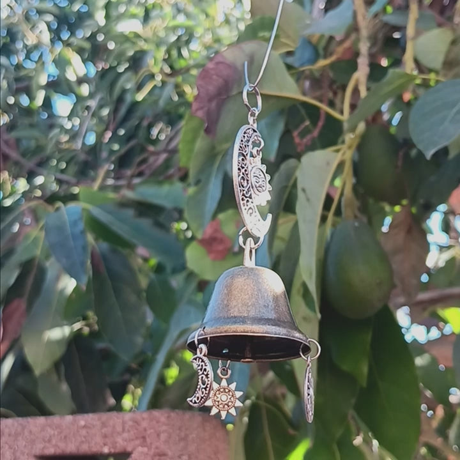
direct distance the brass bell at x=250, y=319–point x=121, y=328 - 22cm
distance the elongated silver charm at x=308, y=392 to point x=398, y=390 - 13cm
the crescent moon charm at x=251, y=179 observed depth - 40cm
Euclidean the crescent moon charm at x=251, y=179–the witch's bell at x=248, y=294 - 5cm
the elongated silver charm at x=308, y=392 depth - 40cm
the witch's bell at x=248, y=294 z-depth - 40cm
